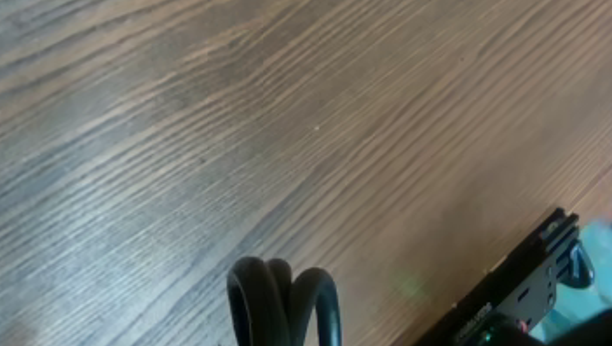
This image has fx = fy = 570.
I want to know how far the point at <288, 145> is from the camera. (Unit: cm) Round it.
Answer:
31 cm
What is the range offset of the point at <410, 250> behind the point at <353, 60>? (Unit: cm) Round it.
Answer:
9 cm
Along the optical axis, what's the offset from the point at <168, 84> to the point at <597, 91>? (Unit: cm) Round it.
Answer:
25 cm
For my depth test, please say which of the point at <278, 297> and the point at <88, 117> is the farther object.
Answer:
The point at <88, 117>
